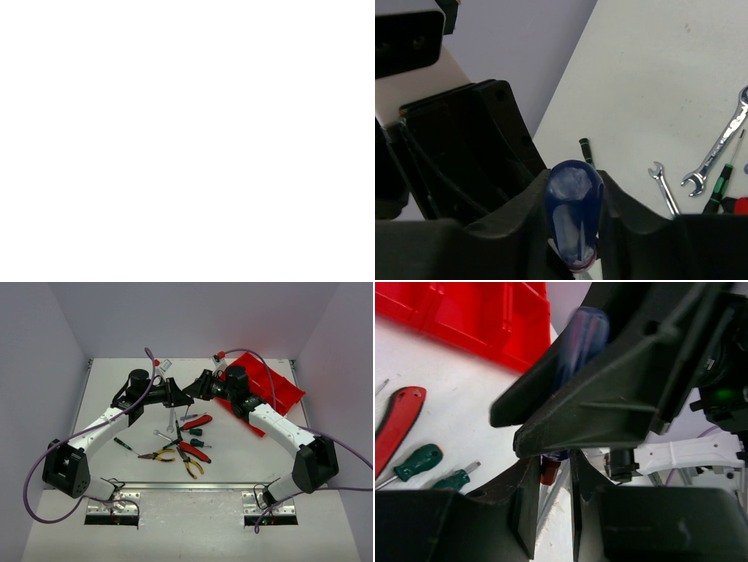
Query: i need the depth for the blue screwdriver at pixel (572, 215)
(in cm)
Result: Approx. 11.4 centimetres.
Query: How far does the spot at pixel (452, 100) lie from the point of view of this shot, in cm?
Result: Approx. 16.0 centimetres.
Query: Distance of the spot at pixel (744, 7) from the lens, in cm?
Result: Approx. 36.2 centimetres.
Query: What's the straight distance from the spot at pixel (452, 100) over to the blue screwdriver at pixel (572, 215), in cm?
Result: Approx. 9.9 centimetres.
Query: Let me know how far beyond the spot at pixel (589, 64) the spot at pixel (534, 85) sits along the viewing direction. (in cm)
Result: Approx. 10.8 centimetres.
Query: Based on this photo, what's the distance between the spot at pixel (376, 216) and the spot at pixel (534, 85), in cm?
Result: Approx. 53.9 centimetres.
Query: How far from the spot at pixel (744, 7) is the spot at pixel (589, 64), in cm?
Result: Approx. 32.5 centimetres.
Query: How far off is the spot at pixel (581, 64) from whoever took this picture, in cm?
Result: Approx. 64.5 centimetres.
